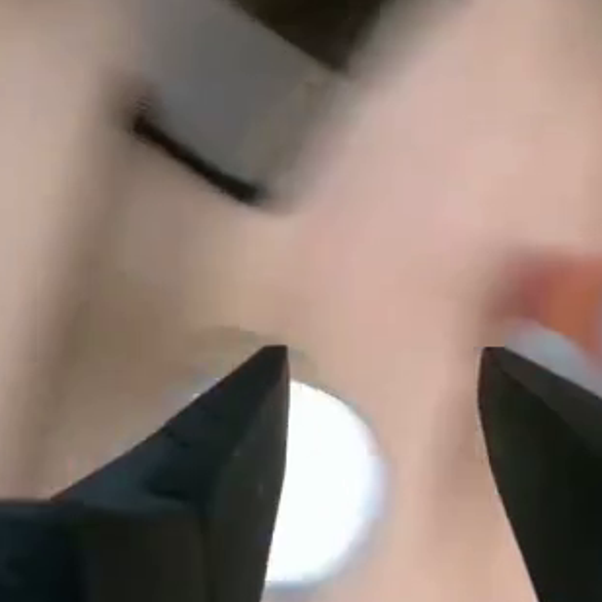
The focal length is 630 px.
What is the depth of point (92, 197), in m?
0.261
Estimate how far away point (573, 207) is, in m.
0.308
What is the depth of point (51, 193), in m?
0.216
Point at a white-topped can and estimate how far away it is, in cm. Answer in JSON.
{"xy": [322, 476], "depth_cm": 28.5}
